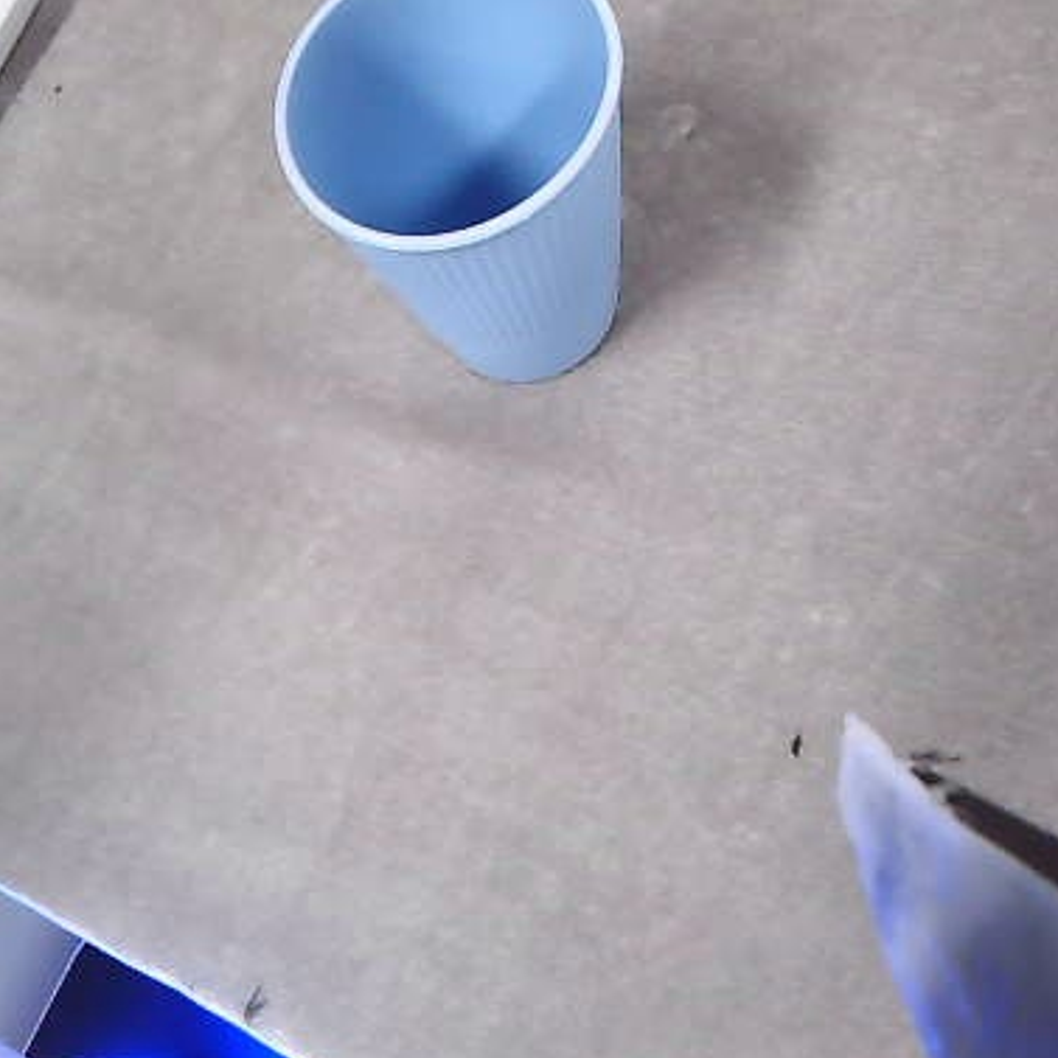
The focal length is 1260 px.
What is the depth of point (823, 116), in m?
0.383
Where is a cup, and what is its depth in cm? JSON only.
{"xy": [444, 105], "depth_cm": 35.2}
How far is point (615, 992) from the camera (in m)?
0.083
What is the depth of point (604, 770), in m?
0.343
